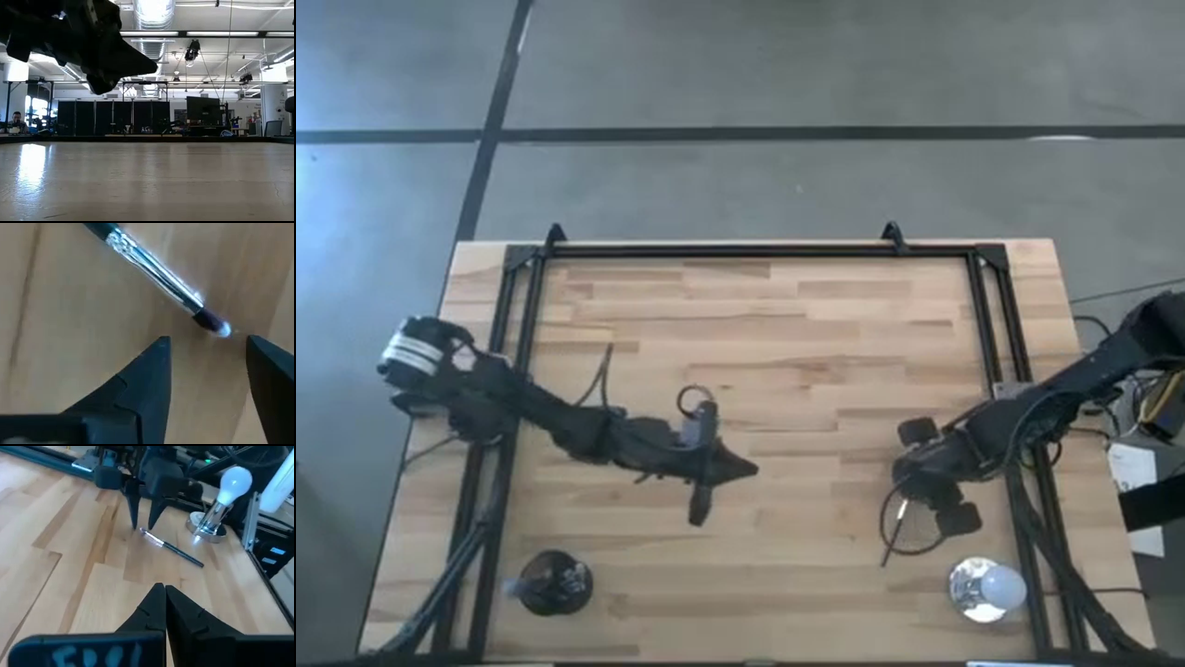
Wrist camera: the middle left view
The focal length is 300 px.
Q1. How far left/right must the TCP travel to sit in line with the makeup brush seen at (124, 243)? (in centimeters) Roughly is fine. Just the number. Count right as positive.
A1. -3

